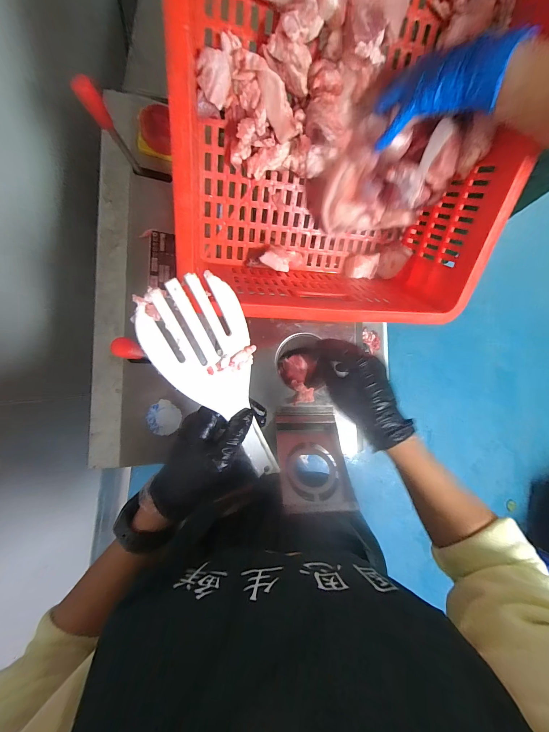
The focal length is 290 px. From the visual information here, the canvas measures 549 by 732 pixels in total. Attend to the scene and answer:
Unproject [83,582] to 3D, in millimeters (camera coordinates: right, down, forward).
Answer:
(-198, 225, 299)

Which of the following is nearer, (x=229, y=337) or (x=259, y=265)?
(x=229, y=337)

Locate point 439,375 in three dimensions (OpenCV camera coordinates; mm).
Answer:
(795, 44, 1386)

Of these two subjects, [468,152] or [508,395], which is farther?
[508,395]

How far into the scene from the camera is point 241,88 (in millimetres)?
370

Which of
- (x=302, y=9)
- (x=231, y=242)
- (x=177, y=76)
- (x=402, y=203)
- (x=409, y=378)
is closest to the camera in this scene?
(x=177, y=76)

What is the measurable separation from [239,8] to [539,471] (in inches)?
77.70

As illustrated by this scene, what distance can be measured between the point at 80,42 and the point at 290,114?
55.4 centimetres

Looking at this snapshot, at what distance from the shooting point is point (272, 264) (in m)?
0.46

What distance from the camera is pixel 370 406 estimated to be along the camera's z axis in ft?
1.07

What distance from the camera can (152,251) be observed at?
0.47 metres

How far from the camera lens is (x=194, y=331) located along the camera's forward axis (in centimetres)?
24.7

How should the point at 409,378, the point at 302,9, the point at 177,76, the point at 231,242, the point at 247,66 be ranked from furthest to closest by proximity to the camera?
the point at 409,378, the point at 231,242, the point at 247,66, the point at 302,9, the point at 177,76

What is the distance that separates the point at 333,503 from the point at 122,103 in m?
0.75

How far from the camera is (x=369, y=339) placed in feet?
4.00

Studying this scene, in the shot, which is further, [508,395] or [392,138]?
[508,395]

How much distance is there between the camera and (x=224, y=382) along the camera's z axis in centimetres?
27.3

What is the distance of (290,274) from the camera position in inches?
19.63

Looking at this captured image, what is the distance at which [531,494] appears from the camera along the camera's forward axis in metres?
1.43

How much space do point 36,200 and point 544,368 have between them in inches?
79.39

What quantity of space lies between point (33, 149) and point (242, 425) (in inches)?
26.87

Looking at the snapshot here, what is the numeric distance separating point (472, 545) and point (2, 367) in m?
0.78

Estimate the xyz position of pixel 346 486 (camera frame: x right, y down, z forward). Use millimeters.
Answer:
(116, 194, 464)
